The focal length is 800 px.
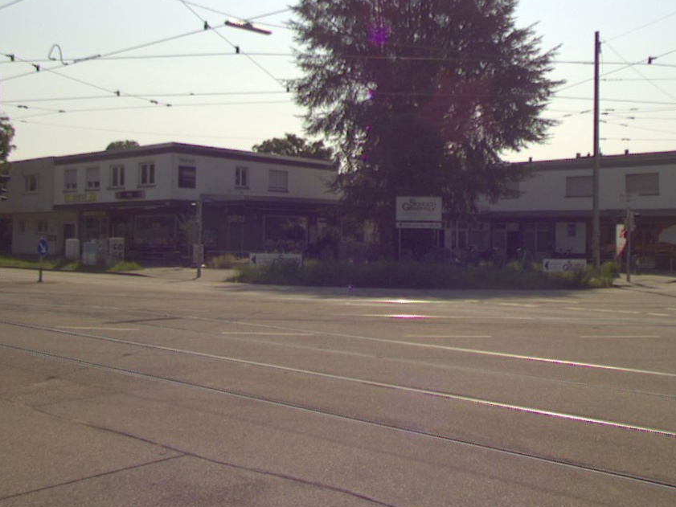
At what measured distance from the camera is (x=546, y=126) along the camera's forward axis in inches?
1617

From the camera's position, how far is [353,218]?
5193 cm

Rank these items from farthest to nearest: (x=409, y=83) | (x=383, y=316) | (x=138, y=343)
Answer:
(x=409, y=83) > (x=383, y=316) > (x=138, y=343)

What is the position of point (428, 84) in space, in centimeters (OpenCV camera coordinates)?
(431, -789, 3813)

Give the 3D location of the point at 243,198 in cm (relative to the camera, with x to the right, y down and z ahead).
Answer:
(-537, -310, 4550)

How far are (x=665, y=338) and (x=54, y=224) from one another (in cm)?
5407

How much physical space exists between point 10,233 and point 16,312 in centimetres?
5262

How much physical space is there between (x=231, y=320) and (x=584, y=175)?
42.3m

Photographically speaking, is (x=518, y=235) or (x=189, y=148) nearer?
(x=189, y=148)

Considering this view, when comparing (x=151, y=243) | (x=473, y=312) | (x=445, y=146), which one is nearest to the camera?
(x=473, y=312)

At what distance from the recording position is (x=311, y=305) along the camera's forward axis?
18317mm

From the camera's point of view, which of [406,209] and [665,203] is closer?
[406,209]

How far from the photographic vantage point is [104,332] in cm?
1269

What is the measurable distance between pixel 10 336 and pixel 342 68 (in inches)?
1251

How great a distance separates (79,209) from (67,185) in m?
2.73

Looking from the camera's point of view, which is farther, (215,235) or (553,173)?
(553,173)

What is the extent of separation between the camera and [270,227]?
5259 centimetres

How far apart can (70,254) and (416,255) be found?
19.4 metres

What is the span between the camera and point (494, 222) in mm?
59558

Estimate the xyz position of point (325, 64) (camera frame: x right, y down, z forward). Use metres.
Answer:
(-0.71, -10.51, 45.45)

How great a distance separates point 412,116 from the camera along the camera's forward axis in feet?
124

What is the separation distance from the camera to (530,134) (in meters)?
40.4

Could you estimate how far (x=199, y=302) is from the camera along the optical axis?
18.7 meters
